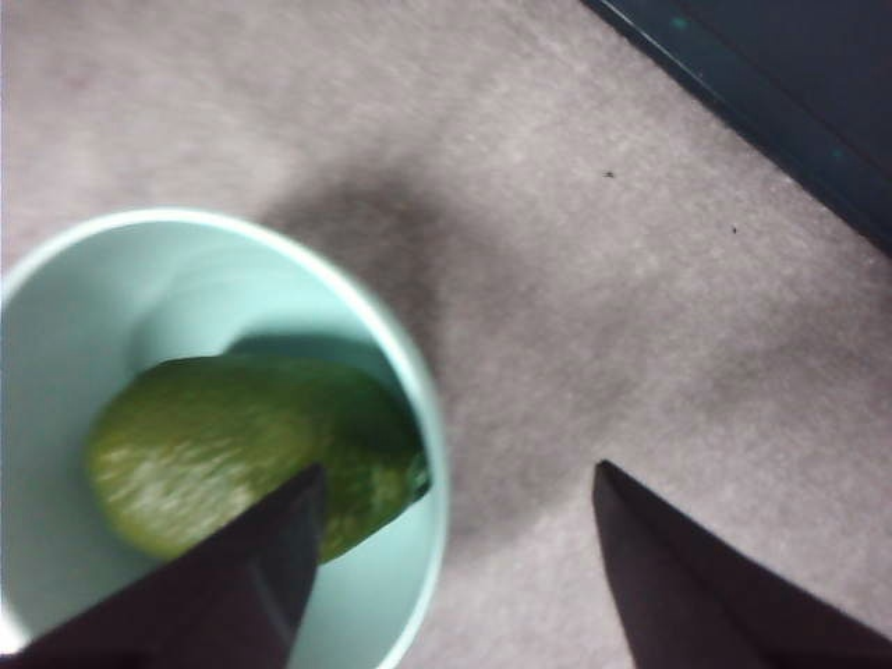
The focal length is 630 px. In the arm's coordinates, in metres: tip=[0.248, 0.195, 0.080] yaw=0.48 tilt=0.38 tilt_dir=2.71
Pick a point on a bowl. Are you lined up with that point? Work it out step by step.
Bowl: at (85, 279)
Going straight down, the gripper lands at: (506, 422)
Error right in the image ≈ -0.091 m
Error up in the image ≈ 0.038 m
Image right, in the arm's axes = (cos(yaw), sin(yaw)) = (cos(0.48), sin(0.48)) = (0.887, 0.462)
Image up, in the arm's axes = (-sin(yaw), cos(yaw)) = (-0.462, 0.887)
Move = error right × image right + error up × image up = -0.091 × (0.887, 0.462) + 0.038 × (-0.462, 0.887) = (-0.098, -0.008) m
New position = tip + move = (0.248, 0.195) + (-0.098, -0.008) = (0.150, 0.187) m
Distance to move = √((-0.098)² + (-0.008)²) = 0.098 m
Lined up (within 0.02 m)? 0.098 ≥ 0.02, so no
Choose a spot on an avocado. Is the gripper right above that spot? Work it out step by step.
Avocado: at (209, 448)
Going straight down, the gripper lands at: (506, 422)
Error right in the image ≈ -0.058 m
Error up in the image ≈ 0.002 m
Image right, in the arm's axes = (cos(yaw), sin(yaw)) = (cos(0.48), sin(0.48)) = (0.887, 0.462)
Image up, in the arm's axes = (-sin(yaw), cos(yaw)) = (-0.462, 0.887)
Move = error right × image right + error up × image up = -0.058 × (0.887, 0.462) + 0.002 × (-0.462, 0.887) = (-0.052, -0.025) m
New position = tip + move = (0.248, 0.195) + (-0.052, -0.025) = (0.196, 0.170) m
Distance to move = √((-0.052)² + (-0.025)²) = 0.058 m
Lined up (within 0.02 m)? 0.058 ≥ 0.02, so no
